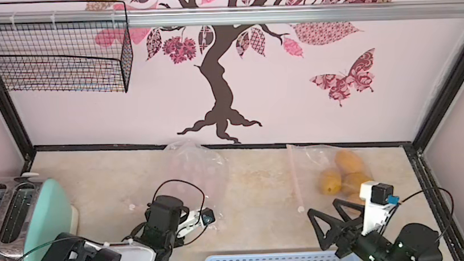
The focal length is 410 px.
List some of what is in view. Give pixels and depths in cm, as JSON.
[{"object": "black wire basket", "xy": [85, 56], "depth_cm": 80.3}]
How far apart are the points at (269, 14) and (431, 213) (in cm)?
66.2
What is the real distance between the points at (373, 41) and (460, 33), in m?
0.211
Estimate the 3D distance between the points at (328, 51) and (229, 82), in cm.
26.8
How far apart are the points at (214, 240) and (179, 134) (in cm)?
38.1
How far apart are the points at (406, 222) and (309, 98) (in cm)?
42.1
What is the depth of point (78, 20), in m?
0.912
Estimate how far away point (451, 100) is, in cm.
111.6
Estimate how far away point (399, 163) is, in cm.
120.5
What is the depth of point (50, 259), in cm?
55.0
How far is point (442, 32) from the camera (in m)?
1.024
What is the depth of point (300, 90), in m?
1.150
